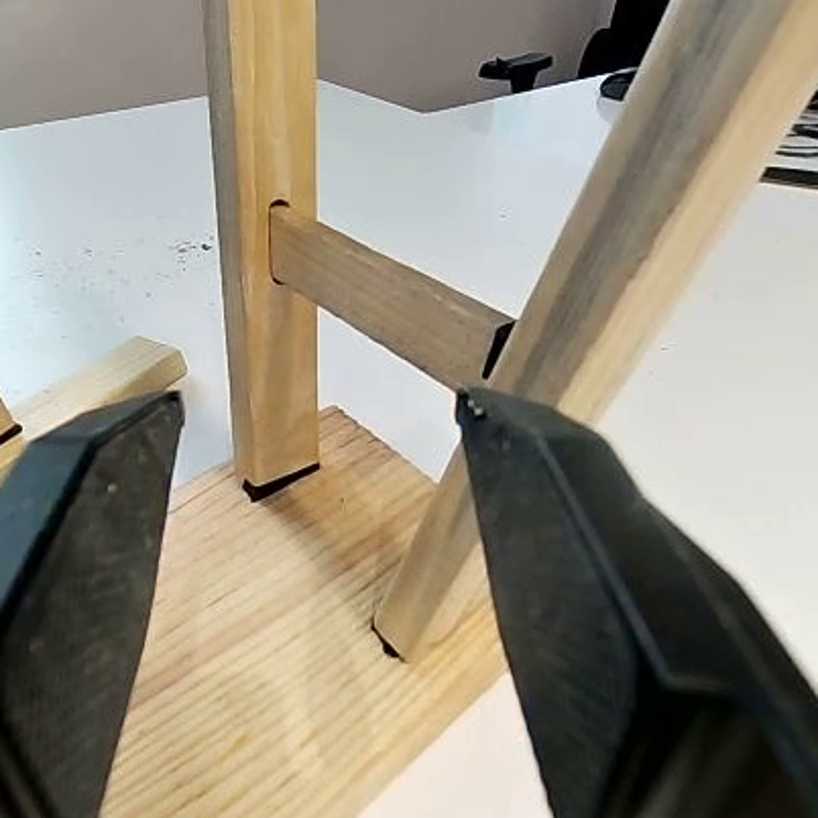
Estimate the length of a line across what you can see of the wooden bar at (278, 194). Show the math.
True span: about 3.5 cm
Opposite edges: (216, 195), (313, 194)
Span in the image = sqrt((313 - 216)^2 + (195 - 194)^2) = 97 px
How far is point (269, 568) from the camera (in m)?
0.235
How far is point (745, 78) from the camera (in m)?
0.091
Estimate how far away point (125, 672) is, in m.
0.078
